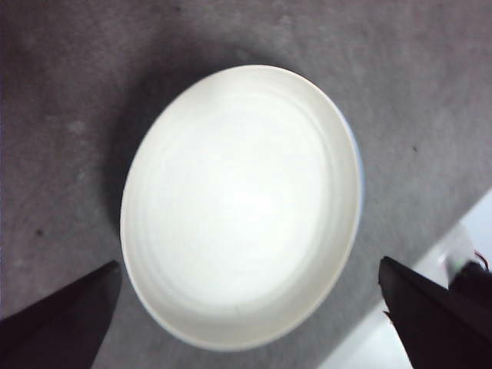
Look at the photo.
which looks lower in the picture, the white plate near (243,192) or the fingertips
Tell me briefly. The fingertips are lower in the picture.
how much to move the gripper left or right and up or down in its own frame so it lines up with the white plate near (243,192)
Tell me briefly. Go 0.8 centimeters to the left and 3.0 centimeters down.
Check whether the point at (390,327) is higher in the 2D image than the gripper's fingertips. No.
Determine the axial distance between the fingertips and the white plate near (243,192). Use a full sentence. The axial distance from the jaws to the white plate near (243,192) is 14.7 centimeters.
